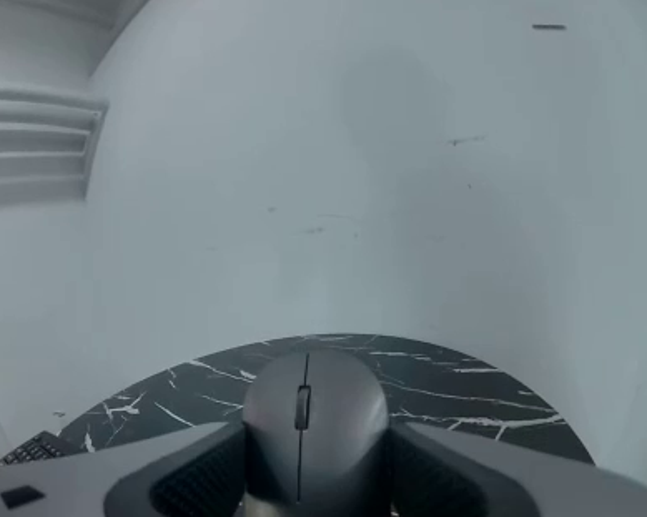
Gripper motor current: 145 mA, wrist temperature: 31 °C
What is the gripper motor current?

The gripper motor current is 145 mA.

How far into the scene is the black marble-patterned table located at (461, 381), counting from the camera? I need it in inches. Answer in JSON.

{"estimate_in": 13.2}

Distance, the black marble-patterned table located at (461, 381) to the spot at (270, 185)? I need it in inches. Answer in JSON.

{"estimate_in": 25.4}

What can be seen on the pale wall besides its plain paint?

Small dark scuffs and marks

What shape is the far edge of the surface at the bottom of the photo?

The far edge appears as a rounded, curved arc.

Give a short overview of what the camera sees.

A gripper holds a dark grey computer mouse between its two fingers, above a black table with white veining. Behind it is a pale wall, with a slatted white fixture at the upper left and part of a black keyboard at the lower left.

Say the depth of the spot at (235, 275). I need it in inches. Answer in JSON.

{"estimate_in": 30.8}

